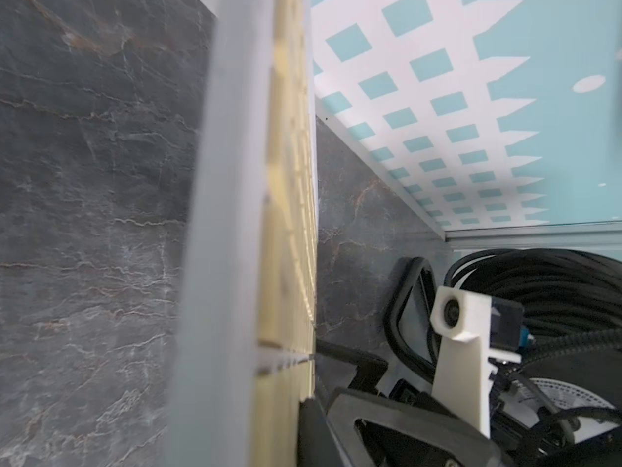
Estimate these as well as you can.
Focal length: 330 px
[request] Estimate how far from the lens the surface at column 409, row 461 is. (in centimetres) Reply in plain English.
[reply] The distance from the camera to the surface at column 409, row 461 is 17.8 cm.
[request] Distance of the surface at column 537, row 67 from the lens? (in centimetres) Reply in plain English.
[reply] The surface at column 537, row 67 appears at a camera distance of 30.6 cm.
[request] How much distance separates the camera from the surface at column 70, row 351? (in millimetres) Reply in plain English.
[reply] The camera is separated from the surface at column 70, row 351 by 134 mm.
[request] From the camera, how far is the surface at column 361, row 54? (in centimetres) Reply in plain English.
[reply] The z-distance from the camera to the surface at column 361, row 54 is 30.0 cm.
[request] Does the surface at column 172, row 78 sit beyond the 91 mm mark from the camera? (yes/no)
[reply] yes
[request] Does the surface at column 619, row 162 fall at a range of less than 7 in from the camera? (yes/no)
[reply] no
